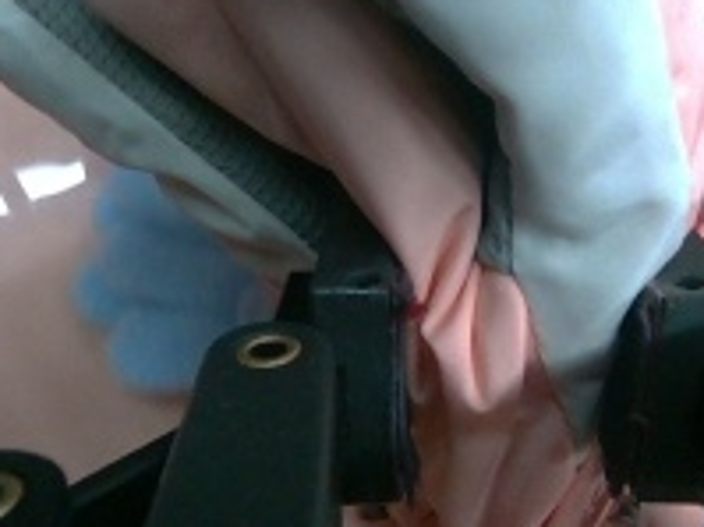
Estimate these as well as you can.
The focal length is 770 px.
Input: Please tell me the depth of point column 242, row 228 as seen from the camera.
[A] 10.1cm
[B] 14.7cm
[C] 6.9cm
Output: A
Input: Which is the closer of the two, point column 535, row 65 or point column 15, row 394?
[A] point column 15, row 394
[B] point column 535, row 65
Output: B
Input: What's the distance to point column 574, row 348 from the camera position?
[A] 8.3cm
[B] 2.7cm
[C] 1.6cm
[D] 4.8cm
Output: A
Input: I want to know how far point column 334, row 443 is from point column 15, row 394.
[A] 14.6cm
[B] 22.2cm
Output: A
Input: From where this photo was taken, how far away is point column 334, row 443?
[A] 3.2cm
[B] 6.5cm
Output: B
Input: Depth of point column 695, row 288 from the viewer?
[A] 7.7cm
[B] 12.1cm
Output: A
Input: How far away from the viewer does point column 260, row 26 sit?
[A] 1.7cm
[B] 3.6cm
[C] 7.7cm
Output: C
